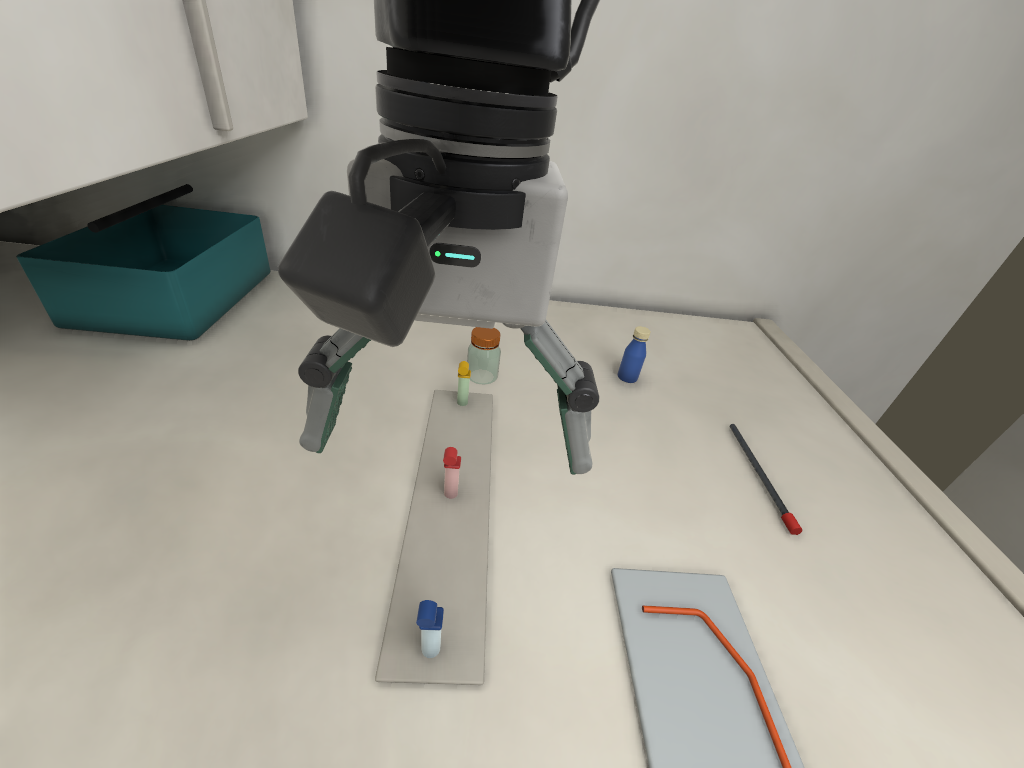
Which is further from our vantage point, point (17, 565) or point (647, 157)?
point (647, 157)

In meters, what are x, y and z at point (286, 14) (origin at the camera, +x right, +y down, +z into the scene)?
(-0.376, -0.616, 0.747)

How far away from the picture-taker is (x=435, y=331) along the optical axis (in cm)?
92.3

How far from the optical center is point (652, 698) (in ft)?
1.371

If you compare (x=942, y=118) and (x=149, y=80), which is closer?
(x=149, y=80)

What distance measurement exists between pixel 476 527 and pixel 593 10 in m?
0.504

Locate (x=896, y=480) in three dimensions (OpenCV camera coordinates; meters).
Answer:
(0.617, 0.155, 0.718)

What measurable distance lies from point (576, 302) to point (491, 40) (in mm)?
1024

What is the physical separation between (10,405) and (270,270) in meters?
0.529

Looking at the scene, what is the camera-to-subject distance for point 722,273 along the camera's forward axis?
1.090 m

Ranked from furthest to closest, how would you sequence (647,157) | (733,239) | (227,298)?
(733,239) > (647,157) > (227,298)

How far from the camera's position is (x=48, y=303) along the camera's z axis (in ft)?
2.456

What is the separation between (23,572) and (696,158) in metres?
1.204

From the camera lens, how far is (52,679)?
38.3 centimetres

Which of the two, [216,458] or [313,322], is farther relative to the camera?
[313,322]

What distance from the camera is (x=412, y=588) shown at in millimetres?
478

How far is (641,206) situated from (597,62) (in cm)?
29.0

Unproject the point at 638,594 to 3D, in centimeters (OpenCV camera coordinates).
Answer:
(14.1, 23.5, 50.0)

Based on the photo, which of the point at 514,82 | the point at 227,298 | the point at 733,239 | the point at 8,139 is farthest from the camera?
the point at 733,239

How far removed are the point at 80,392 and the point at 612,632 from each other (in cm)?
80.7

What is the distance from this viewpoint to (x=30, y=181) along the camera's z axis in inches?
14.29

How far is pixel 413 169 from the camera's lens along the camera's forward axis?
148 millimetres

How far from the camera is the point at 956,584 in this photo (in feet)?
1.872
